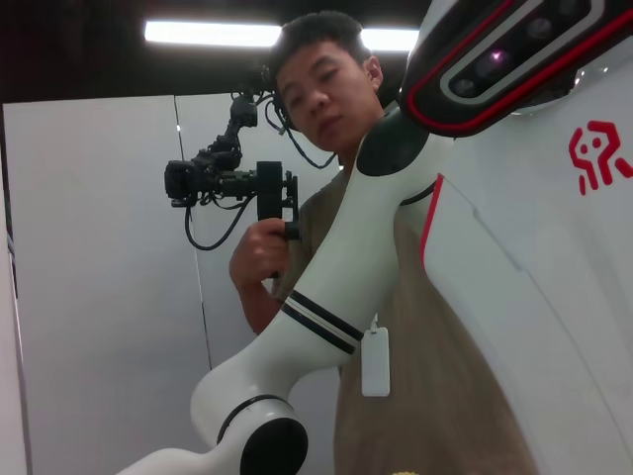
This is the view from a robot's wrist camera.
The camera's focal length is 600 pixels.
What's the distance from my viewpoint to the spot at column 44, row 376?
The depth is 125.6 centimetres.
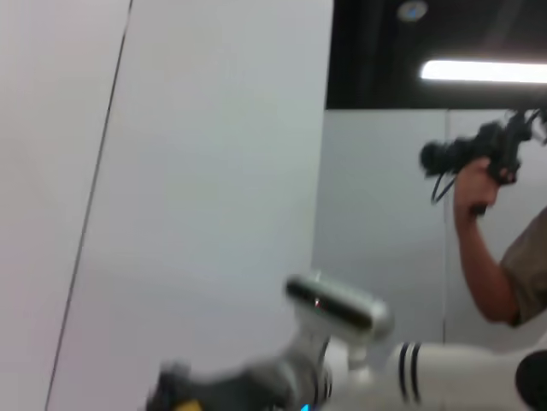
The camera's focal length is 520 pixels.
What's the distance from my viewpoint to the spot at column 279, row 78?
The depth is 94.0 centimetres.
